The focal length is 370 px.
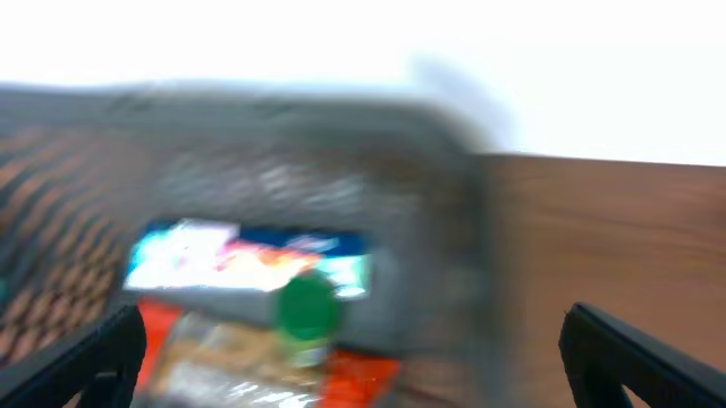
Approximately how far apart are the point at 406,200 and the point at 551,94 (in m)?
0.239

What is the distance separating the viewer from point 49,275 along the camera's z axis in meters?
0.511

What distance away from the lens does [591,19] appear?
14.15 inches

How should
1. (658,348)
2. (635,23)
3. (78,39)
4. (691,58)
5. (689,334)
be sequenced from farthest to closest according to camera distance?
1. (689,334)
2. (78,39)
3. (691,58)
4. (635,23)
5. (658,348)

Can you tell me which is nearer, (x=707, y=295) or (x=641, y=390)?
(x=641, y=390)

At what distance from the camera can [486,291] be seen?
1.665ft

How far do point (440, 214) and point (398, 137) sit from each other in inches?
5.30

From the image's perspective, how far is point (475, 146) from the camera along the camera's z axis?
0.584m

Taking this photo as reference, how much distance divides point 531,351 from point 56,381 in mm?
524

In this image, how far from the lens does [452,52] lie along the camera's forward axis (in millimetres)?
410

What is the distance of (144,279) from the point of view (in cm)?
45.4

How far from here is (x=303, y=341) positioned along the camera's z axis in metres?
0.360

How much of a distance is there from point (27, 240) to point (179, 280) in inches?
10.78

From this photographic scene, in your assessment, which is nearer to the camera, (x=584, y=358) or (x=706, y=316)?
(x=584, y=358)

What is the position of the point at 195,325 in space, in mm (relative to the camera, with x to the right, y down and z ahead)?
(-195, 147, 435)

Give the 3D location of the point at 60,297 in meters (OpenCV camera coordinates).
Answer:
(-0.409, 0.130, 0.498)

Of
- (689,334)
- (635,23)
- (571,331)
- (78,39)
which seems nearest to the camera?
(571,331)

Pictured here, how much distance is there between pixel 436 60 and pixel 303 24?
0.154 m

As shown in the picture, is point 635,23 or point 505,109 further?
point 505,109

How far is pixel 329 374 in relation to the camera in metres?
0.415

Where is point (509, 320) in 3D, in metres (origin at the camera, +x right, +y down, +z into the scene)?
(0.202, 0.159, 0.494)

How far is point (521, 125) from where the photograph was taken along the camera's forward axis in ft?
1.731

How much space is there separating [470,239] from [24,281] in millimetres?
631
